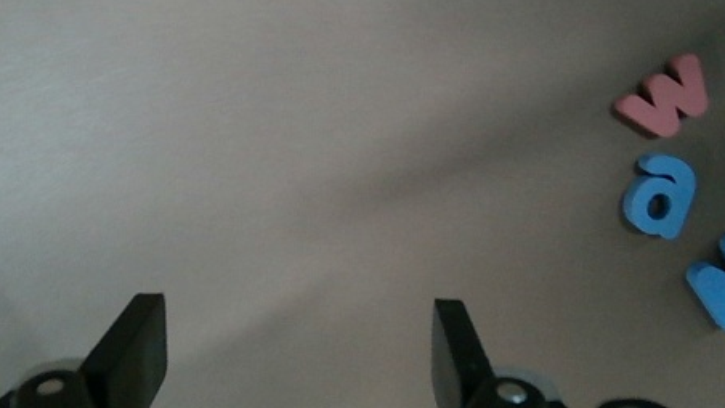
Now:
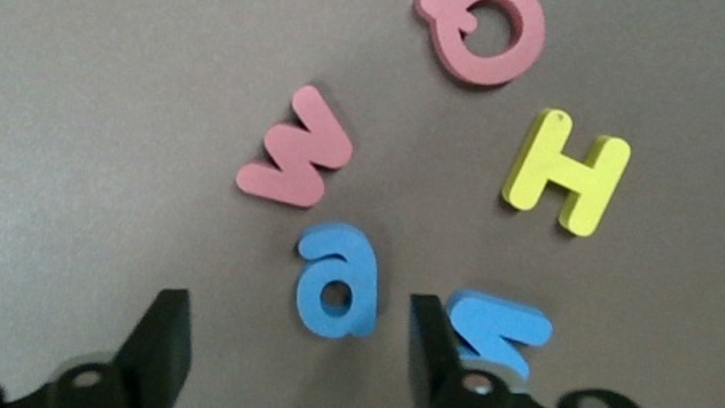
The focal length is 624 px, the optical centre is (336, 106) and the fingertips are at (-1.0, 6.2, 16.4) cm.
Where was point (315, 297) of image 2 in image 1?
[645, 201]
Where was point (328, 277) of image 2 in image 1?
[658, 189]
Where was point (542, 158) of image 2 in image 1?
out of view
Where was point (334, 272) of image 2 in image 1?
[663, 188]
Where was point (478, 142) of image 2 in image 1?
out of view
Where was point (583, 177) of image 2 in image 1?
out of view
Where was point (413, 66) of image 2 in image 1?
out of view
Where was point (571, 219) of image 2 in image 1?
out of view
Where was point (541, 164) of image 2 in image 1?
out of view
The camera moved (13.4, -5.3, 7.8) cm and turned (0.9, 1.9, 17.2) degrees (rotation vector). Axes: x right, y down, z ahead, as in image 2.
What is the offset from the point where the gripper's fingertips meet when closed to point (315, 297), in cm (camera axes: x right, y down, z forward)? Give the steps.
Same point in image 1: (645, 201)
Lens distortion: small
Without the rotation = (645, 201) rotated by (-0.9, -1.9, -17.2) degrees = (636, 118)
Disparity in x = 636 - 315 = 321 px
Pixels from centre = 636 - 336 = 300 px
Depth = (focal length * move right - pixels from centre * move ahead) / disparity = (624 * 13.4 - 300 * 7.8) / 321 = (8361.6 - 2340) / 321 = 6021.6 / 321 = 18.8 cm
Right of the camera = (x - centre x) * depth / focal length = (315 - 336) * 18.8 / 624 = -0.6 cm
Down from the camera = (y - centre y) * depth / focal length = (297 - 106) * 18.8 / 624 = 5.8 cm
From the fingertips = (right, down, depth) - fingertips = (-0.6, 5.8, 18.8) - (-1.0, 6.2, 16.4) = (0.4, -0.4, 2.4) cm
If I closed now, would that point be between the fingertips? no
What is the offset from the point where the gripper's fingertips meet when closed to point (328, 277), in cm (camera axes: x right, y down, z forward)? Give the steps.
Same point in image 1: (658, 189)
Lens distortion: small
Without the rotation = (658, 189) rotated by (-0.9, -1.9, -17.2) degrees = (644, 103)
Disparity in x = 644 - 328 = 316 px
Pixels from centre = 644 - 336 = 308 px
Depth = (focal length * move right - pixels from centre * move ahead) / disparity = (624 * 13.4 - 308 * 7.8) / 316 = (8361.6 - 2402.4) / 316 = 5959.2 / 316 = 18.9 cm
Right of the camera = (x - centre x) * depth / focal length = (328 - 336) * 18.9 / 624 = -0.2 cm
Down from the camera = (y - centre y) * depth / focal length = (277 - 106) * 18.9 / 624 = 5.2 cm
From the fingertips = (right, down, depth) - fingertips = (-0.2, 5.2, 18.9) - (-1.0, 6.2, 16.4) = (0.8, -1.0, 2.5) cm
If I closed now, would that point be between the fingertips? no
